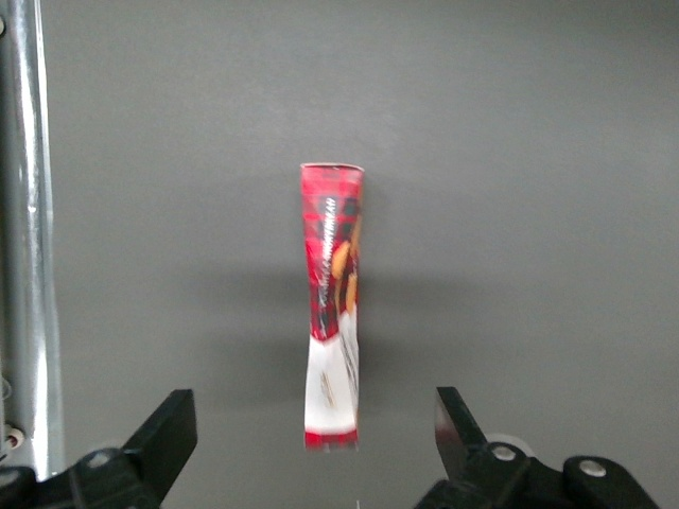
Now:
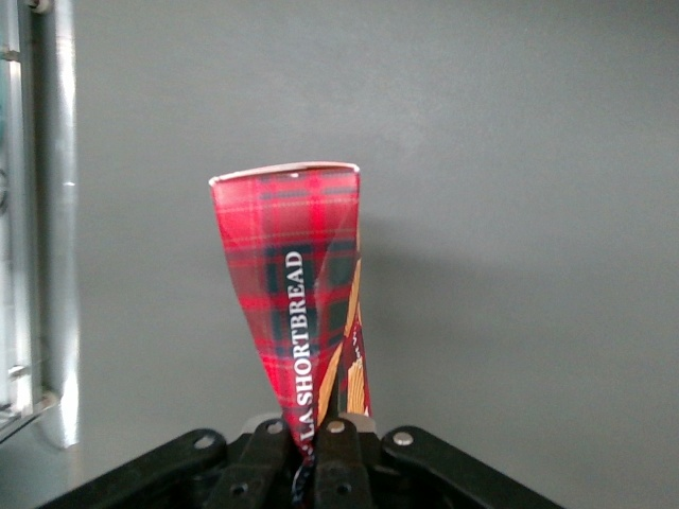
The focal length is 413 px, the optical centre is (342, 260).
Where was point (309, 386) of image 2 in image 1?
moved
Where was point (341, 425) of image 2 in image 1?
on the gripper
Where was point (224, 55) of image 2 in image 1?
[201, 67]
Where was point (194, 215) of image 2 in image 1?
[175, 226]
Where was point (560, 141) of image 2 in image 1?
[524, 137]
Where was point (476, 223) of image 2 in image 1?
[454, 217]
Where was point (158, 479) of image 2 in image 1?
on the gripper
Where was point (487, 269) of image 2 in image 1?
[468, 261]
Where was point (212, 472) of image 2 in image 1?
on the gripper
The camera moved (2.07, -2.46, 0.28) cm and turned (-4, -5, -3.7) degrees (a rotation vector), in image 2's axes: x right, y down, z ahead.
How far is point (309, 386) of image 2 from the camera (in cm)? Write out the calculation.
Match in image 1: it moved, so can't triangulate
Depth: about 11.2 cm
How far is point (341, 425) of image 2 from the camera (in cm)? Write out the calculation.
Match in image 1: it moves with the camera, so can't triangulate
Depth: about 11.7 cm
